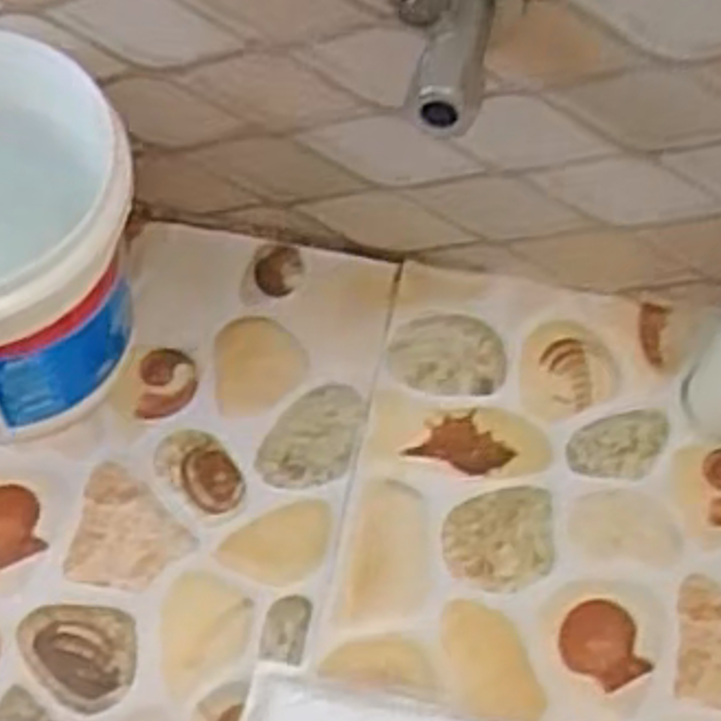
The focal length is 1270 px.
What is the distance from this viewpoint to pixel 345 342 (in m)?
0.688

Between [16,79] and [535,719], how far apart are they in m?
0.389

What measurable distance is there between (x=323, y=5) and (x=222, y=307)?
0.633 ft

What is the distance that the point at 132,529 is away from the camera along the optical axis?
2.065 ft

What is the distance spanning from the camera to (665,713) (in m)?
0.593

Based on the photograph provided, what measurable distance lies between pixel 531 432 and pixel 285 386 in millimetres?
131

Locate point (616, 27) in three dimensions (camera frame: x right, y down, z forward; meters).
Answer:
(0.107, -0.140, 0.545)

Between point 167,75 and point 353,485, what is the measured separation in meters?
0.225

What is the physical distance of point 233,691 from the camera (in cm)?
59.1

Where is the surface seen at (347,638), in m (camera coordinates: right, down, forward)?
(-0.007, 0.133, 0.605)

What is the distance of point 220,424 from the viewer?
66.2cm

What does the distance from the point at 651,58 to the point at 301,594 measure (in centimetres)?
29.4

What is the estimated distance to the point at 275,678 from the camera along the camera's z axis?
1.949 feet

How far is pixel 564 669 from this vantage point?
1.969 feet

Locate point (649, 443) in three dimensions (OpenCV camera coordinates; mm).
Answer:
(149, 44, 666)

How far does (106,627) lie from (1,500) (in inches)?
3.56

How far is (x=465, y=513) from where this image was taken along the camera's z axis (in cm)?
63.9

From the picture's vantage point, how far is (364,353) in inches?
26.91
